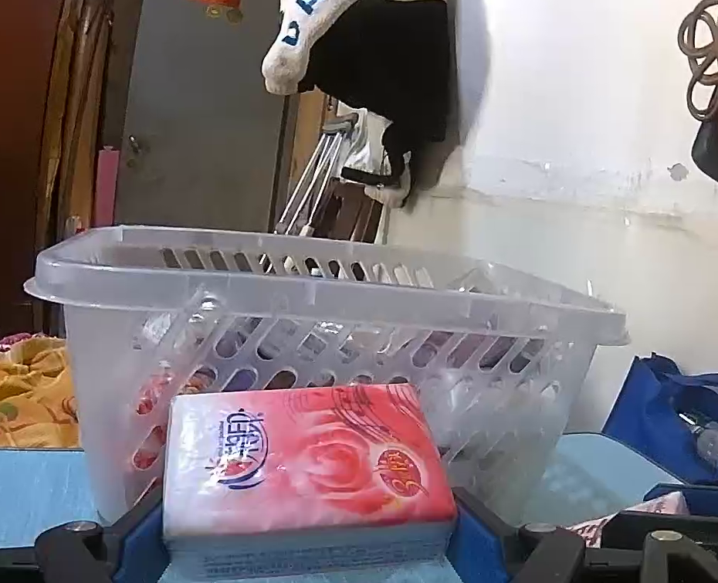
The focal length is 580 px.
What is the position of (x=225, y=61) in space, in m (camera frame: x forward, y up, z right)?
(2.581, 1.131, -0.616)

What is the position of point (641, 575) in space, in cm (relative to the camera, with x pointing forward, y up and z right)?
(7.9, -4.5, 4.8)

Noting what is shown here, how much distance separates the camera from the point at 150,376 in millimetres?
218

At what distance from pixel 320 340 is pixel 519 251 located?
1.001m

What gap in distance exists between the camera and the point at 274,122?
108.97 inches

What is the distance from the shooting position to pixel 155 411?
22.4 cm

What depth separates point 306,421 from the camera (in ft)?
0.476

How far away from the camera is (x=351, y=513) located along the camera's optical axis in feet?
0.409

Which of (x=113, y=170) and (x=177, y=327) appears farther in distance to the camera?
(x=113, y=170)

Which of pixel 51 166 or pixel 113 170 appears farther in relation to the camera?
pixel 113 170

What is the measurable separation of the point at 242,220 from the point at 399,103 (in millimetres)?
1591

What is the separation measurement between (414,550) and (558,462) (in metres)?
0.300

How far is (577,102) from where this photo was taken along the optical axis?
1.016 meters

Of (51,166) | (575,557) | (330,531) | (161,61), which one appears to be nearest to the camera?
(575,557)

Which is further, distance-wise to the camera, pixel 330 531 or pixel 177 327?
pixel 177 327

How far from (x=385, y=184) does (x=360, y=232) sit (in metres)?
0.280

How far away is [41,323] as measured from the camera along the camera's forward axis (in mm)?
2190

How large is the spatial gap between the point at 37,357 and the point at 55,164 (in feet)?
4.990

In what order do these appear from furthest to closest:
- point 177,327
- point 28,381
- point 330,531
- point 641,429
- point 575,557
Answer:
point 28,381
point 641,429
point 177,327
point 330,531
point 575,557

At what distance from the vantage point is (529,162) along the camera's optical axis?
1.143 m

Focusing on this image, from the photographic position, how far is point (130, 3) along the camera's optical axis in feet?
7.905

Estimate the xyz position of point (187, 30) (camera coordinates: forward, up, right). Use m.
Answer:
(2.467, 1.273, -0.779)

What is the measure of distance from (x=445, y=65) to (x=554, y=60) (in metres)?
0.384
